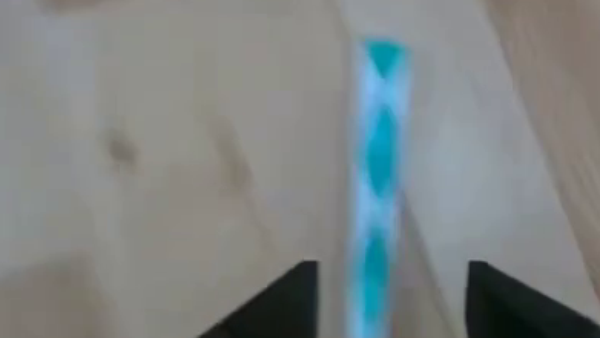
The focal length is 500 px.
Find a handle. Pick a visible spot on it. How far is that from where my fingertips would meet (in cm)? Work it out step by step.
Where the fingertips would meet: pixel (398, 280), depth ≈ 10.9 cm
Handle: pixel (373, 211), depth ≈ 14.6 cm
Forward = object depth − fingertip depth = 14.6 − 10.9 = 3.7 cm
Right of the fingertips ≈ -0.4 cm
Down from the fingertips ≈ -1.4 cm
Total distance = √(forward² + right² + down²) = √(3.7² + (-0.4)² + (-1.4)²) = 4.0 cm
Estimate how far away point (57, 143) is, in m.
0.149
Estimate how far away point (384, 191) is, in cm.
14.7
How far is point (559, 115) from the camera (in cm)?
15.1
